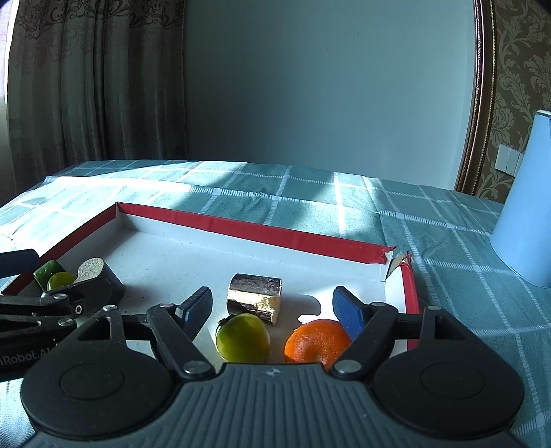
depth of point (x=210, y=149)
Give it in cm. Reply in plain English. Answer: The depth of point (x=210, y=149) is 117.1 centimetres.
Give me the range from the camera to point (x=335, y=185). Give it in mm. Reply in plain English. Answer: The camera sees point (x=335, y=185) at a depth of 431 millimetres.
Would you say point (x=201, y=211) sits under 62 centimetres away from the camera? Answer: yes
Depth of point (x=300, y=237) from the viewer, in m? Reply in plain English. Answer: From where the picture was taken, point (x=300, y=237) is about 0.231 metres away.
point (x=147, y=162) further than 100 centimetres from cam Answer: no
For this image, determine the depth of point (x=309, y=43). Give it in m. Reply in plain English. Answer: Point (x=309, y=43) appears at a camera distance of 0.779 metres.
